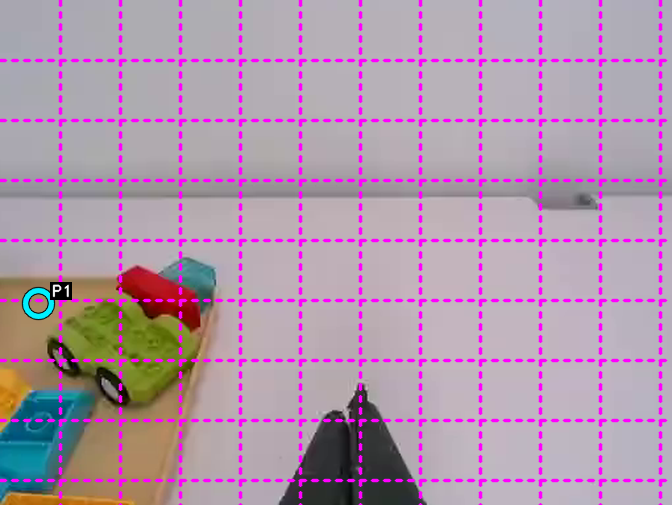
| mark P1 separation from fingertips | 399 millimeters. |
